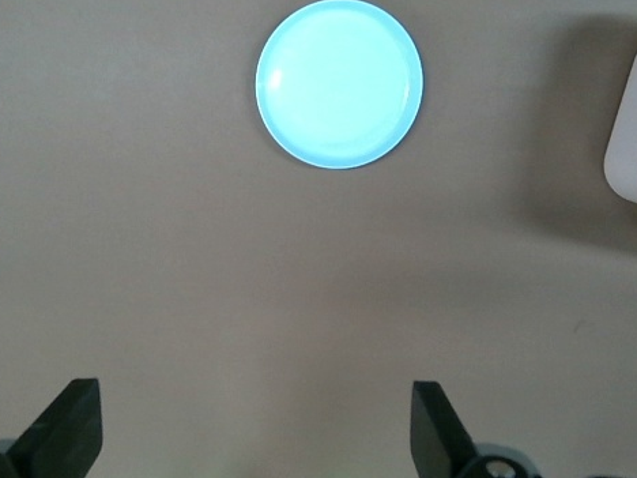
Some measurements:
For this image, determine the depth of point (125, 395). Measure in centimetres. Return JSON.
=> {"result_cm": 67.9}
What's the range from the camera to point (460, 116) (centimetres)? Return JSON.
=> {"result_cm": 60.9}
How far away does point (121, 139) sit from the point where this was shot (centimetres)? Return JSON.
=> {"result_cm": 60.7}
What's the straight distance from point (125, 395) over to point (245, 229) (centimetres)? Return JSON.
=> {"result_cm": 27.2}
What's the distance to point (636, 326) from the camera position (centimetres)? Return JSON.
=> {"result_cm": 66.7}
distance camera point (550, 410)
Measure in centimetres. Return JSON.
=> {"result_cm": 69.0}
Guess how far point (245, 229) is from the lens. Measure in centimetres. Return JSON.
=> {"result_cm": 63.4}
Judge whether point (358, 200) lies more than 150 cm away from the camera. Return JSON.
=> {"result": false}
